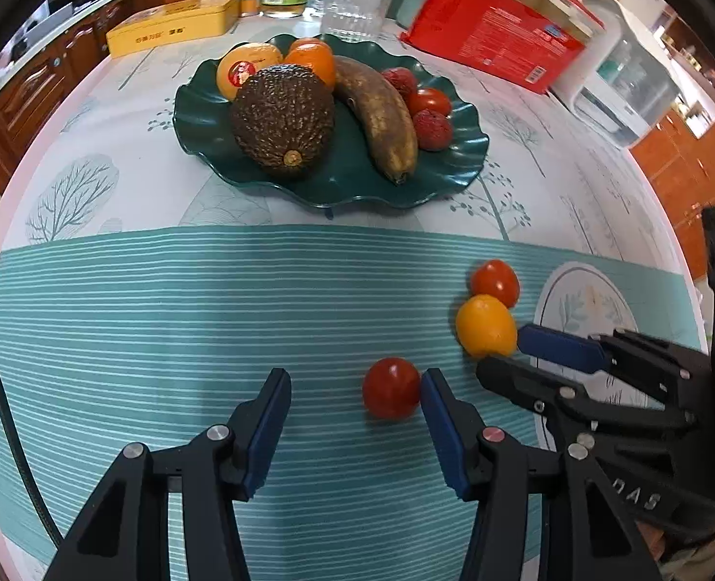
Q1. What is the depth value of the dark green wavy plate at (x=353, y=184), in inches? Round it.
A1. 7

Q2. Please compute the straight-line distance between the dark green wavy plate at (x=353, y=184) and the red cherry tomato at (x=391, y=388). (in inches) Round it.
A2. 5

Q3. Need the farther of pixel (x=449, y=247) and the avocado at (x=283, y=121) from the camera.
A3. pixel (x=449, y=247)

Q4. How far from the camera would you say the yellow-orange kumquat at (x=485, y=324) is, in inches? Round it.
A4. 5

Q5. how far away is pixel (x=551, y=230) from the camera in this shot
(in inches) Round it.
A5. 9

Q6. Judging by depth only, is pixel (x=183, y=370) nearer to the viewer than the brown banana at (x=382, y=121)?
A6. Yes.

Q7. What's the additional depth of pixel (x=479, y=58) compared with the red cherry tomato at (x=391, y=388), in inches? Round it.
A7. 8

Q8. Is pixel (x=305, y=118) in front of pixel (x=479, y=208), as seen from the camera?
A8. Yes.

